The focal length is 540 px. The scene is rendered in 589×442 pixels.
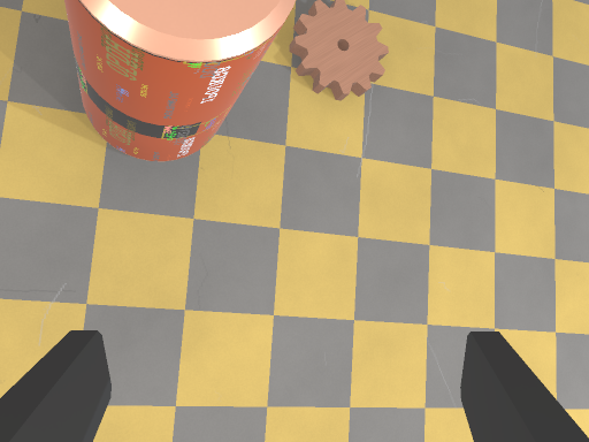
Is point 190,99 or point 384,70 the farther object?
point 384,70

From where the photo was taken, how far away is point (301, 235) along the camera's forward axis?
0.270 meters

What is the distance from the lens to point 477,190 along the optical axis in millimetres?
307

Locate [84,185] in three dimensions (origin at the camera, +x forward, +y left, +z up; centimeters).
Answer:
(24.0, 9.4, 1.6)

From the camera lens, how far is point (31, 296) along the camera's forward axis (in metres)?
0.228

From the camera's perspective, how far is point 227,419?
24.7 cm

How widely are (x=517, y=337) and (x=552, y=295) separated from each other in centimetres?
3.6

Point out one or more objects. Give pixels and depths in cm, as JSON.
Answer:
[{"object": "can", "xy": [167, 67], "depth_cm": 14.5}, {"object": "gear", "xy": [338, 48], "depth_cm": 27.8}]

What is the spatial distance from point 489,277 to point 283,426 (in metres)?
0.140

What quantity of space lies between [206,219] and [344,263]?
7.4cm

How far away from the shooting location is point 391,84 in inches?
11.72

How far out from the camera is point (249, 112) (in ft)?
0.884

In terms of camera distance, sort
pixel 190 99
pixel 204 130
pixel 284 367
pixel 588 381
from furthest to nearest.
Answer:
pixel 588 381 > pixel 284 367 > pixel 204 130 > pixel 190 99

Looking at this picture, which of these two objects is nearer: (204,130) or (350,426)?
(204,130)

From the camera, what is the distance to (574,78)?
1.118 feet

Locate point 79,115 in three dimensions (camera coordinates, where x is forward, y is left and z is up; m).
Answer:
(0.244, 0.097, 0.048)

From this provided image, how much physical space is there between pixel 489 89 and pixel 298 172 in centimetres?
13.3

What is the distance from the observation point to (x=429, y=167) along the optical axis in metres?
0.298
